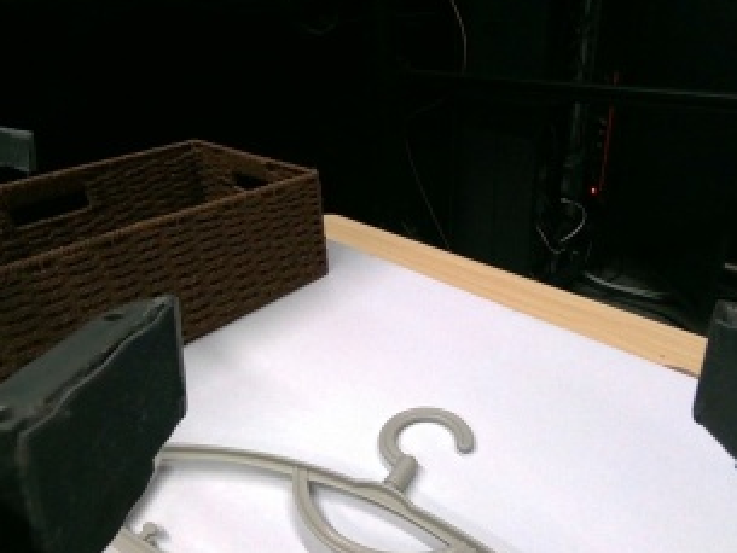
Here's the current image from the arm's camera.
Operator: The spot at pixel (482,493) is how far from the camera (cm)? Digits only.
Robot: 33.1
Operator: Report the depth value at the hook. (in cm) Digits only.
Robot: 37.5
